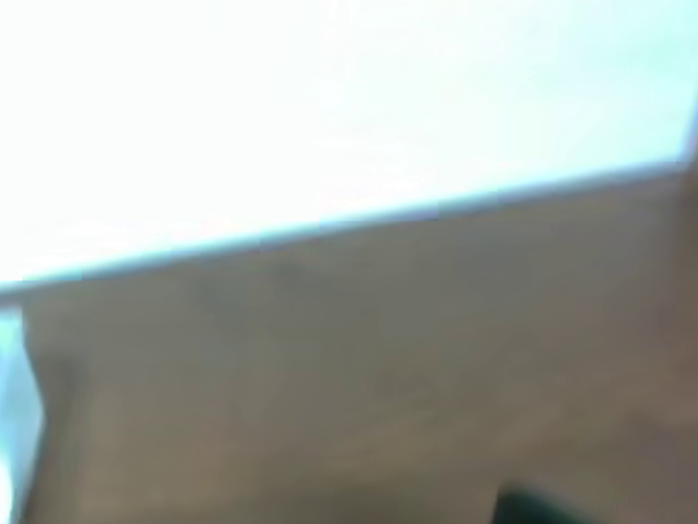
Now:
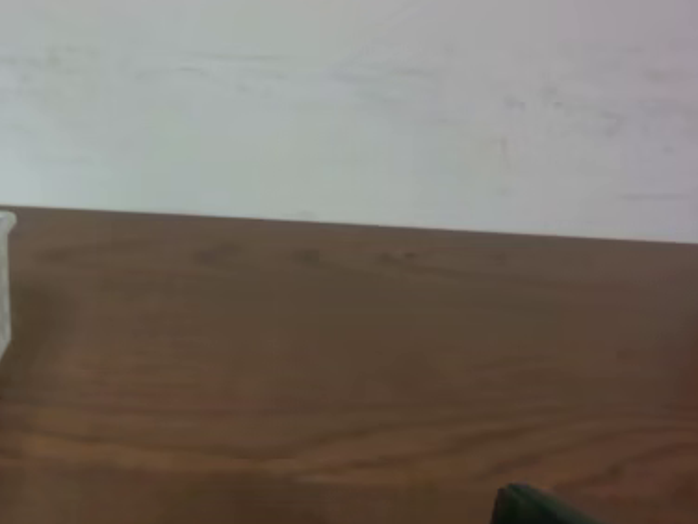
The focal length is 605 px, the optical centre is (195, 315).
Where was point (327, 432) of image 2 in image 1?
[325, 432]
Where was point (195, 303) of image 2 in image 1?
[194, 338]
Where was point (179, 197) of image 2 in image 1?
[160, 239]
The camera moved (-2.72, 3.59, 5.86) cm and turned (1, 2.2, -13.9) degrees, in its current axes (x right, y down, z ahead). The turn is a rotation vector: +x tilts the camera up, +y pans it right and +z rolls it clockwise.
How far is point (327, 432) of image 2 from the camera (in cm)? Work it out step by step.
In image 1: (325, 432)
Lens distortion: small
With the camera's turn undone = (325, 432) rotated by (-1, -2.2, 13.9) degrees = (269, 467)
Shift in x = 269 - 327 = -58 px
Pixels from centre = 269 - 195 = 74 px
Depth = (focal length · move right - pixels from centre · move ahead) / shift = (605 · (-2.72) - 74 · 5.86) / (-58) = (-1645.6 - 433.64) / (-58) = -2079.24 / (-58) = 35.8 cm
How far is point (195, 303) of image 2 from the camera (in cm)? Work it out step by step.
In image 1: (194, 338)
Lens distortion: small
With the camera's turn undone = (194, 338) rotated by (-1, -2.2, 13.9) degrees = (164, 345)
Shift in y = 345 - 303 = 42 px
Pixels from centre = 345 - 315 = 30 px
Depth = (focal length · move down - pixels from centre · move ahead) / shift = (605 · 3.59 - 30 · 5.86) / 42 = (2171.95 - 175.8) / 42 = 1996.15 / 42 = 47.5 cm
